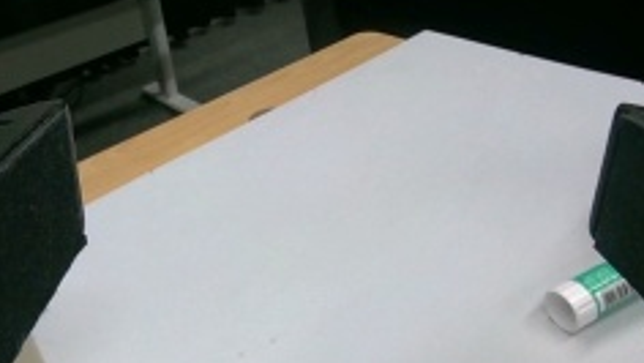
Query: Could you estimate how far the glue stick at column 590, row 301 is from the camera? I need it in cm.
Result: 33.8 centimeters.
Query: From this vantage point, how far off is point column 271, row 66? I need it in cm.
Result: 221.0 centimeters.
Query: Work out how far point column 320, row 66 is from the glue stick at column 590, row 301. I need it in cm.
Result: 44.4 centimeters.
